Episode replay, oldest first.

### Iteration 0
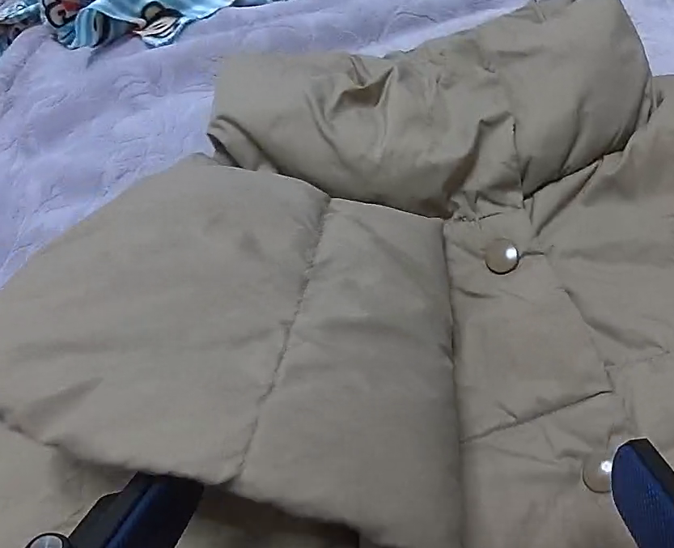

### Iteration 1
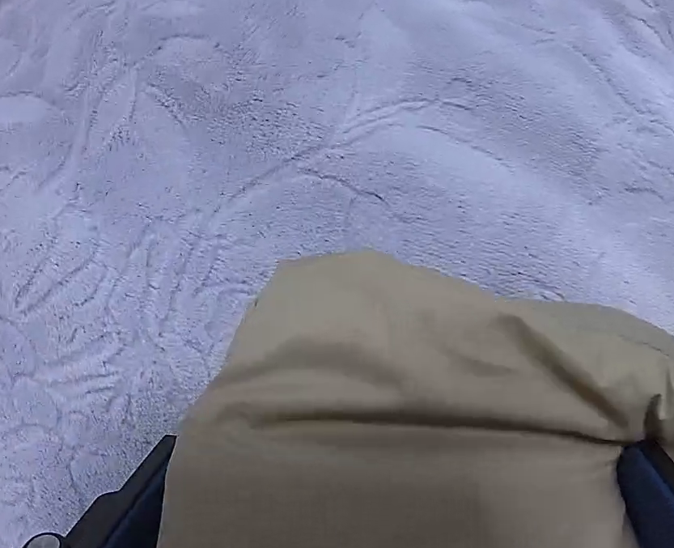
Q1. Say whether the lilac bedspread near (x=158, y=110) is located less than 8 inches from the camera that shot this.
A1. Yes.

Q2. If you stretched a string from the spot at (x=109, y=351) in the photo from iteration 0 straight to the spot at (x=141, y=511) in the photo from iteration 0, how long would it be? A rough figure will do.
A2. 2 inches.

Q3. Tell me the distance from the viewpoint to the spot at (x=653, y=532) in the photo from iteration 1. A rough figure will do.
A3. 3 inches.

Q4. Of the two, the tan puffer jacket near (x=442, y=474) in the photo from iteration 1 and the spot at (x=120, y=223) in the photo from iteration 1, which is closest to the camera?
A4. The tan puffer jacket near (x=442, y=474) in the photo from iteration 1.

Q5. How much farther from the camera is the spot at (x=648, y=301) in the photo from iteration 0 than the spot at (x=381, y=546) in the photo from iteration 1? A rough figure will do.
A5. 4 inches.

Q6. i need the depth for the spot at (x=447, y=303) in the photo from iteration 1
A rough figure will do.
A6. 4 inches.

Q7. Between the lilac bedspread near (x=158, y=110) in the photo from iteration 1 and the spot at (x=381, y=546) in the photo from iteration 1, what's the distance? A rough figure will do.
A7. 5 inches.

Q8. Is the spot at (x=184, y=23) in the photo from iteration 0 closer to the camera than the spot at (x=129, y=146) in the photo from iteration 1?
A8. No.

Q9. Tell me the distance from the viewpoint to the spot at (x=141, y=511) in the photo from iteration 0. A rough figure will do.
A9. 3 inches.

